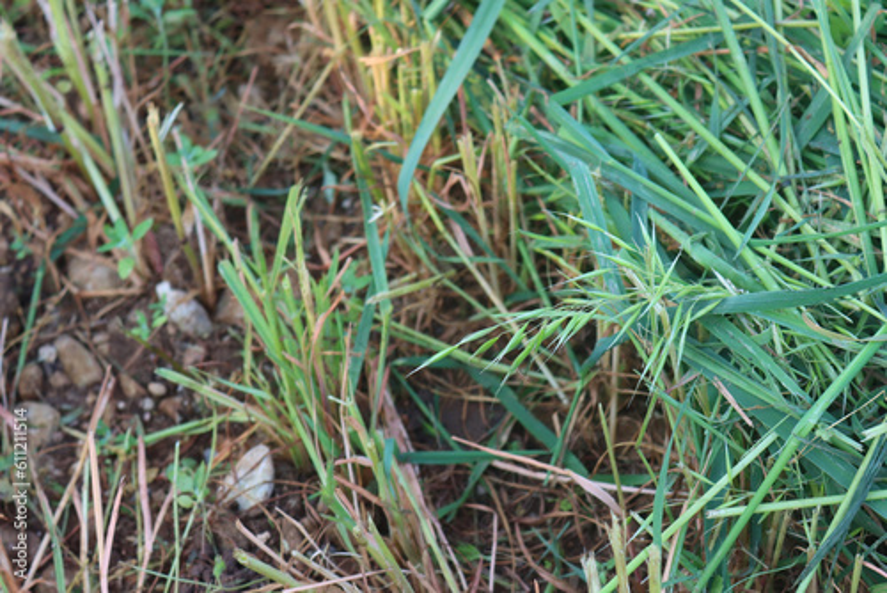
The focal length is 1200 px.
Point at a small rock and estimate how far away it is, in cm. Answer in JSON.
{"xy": [251, 478], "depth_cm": 63.2}
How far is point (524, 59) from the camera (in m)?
0.71
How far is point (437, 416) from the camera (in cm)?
66.4
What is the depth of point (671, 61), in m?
0.65
